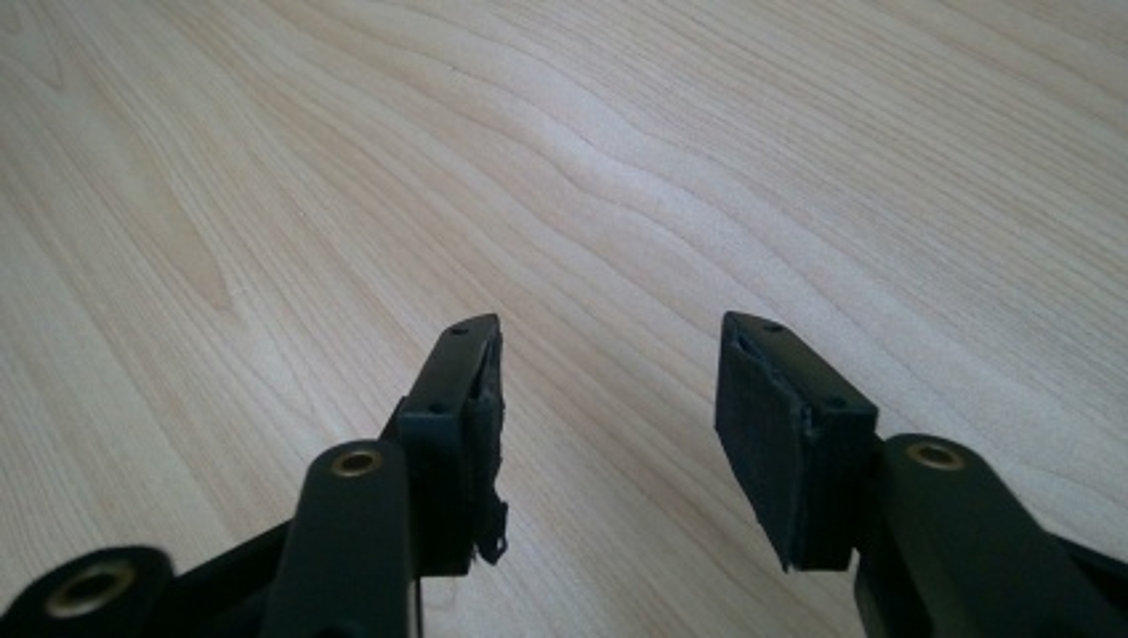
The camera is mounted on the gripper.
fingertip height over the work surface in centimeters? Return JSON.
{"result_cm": 5.0}
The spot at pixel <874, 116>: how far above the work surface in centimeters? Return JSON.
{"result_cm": 0.0}
